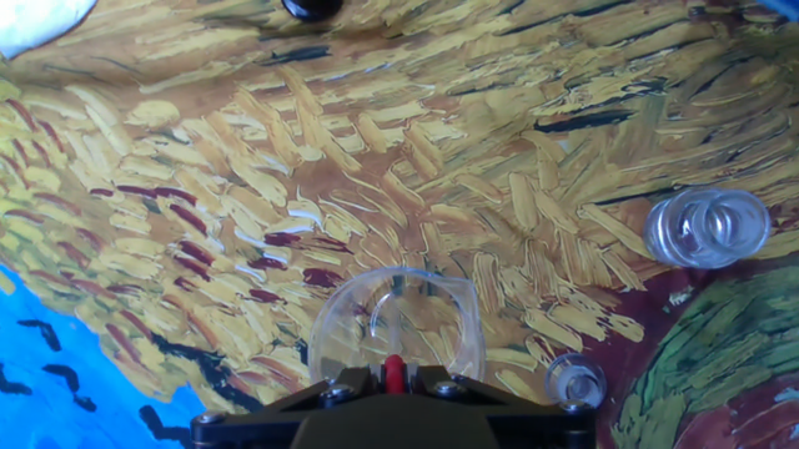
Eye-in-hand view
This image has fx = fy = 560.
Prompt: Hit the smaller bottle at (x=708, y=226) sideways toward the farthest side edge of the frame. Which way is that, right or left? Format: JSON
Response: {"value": "left"}

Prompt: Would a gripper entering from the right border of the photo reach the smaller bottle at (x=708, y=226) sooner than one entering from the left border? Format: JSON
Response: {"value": "yes"}

